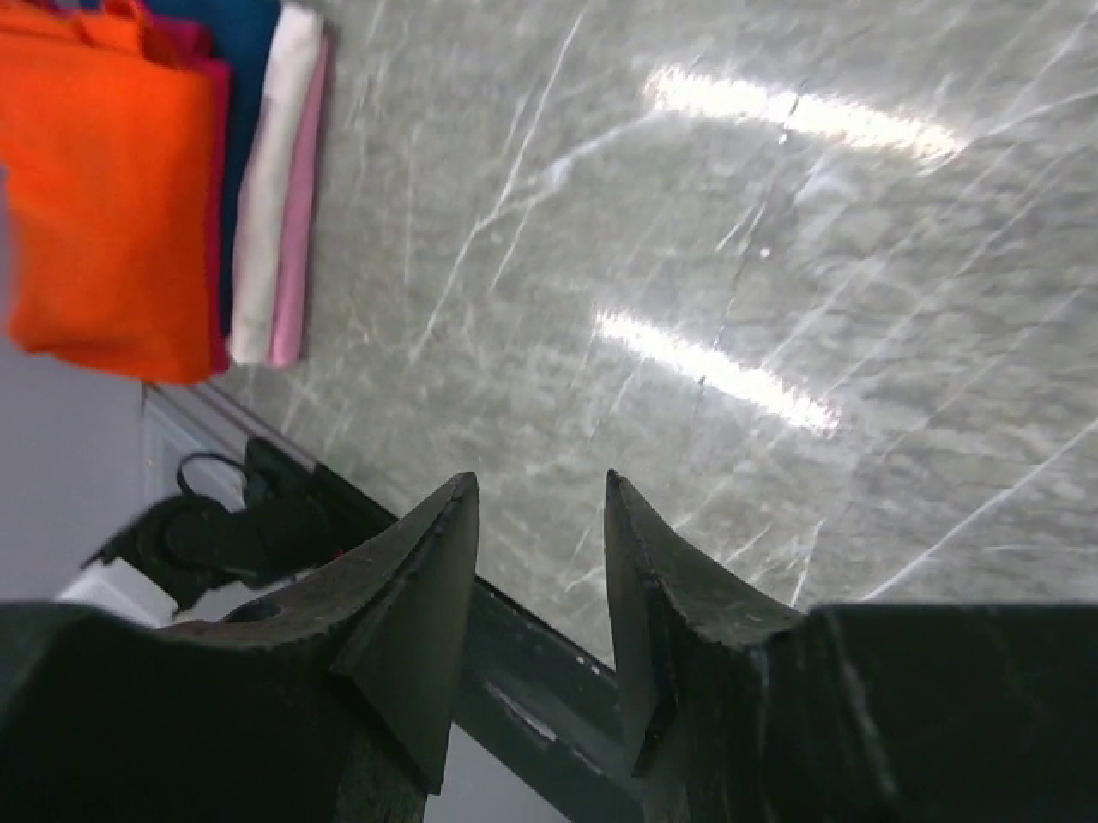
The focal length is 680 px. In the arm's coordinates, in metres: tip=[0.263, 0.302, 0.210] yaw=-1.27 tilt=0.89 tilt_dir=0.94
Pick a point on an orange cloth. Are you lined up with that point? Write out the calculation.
Orange cloth: pixel (105, 124)
Spot straight below the gripper: (812, 379)
Gap right in the picture ≈ -0.400 m
Gap up in the picture ≈ 0.138 m
Picture right, in the arm's axes = (cos(yaw), sin(yaw)) = (cos(-1.27), sin(-1.27)) = (0.296, -0.955)
Picture up, in the arm's axes = (-sin(yaw), cos(yaw)) = (0.955, 0.296)
Move = gap right × picture right + gap up × picture up = -0.400 × (0.296, -0.955) + 0.138 × (0.955, 0.296) = (0.013, 0.423) m
Target = tip + move = (0.263, 0.302) + (0.013, 0.423) = (0.276, 0.725) m
Length of the move = √(0.013² + 0.423²) = 0.423 m
Lined up (within 0.02 m)? 0.423 ≥ 0.02, so no
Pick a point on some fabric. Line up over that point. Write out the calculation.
Fabric: pixel (295, 47)
Spot straight below the gripper: (812, 379)
Gap right in the picture ≈ -0.322 m
Gap up in the picture ≈ 0.188 m
Picture right, in the arm's axes = (cos(yaw), sin(yaw)) = (cos(-1.27), sin(-1.27)) = (0.296, -0.955)
Picture up, in the arm's axes = (-sin(yaw), cos(yaw)) = (0.955, 0.296)
Move = gap right × picture right + gap up × picture up = -0.322 × (0.296, -0.955) + 0.188 × (0.955, 0.296) = (0.084, 0.363) m
Target = tip + move = (0.263, 0.302) + (0.084, 0.363) = (0.347, 0.665) m
Length of the move = √(0.084² + 0.363²) = 0.373 m
Lined up before moving (within 0.02 m)? 0.373 ≥ 0.02, so no
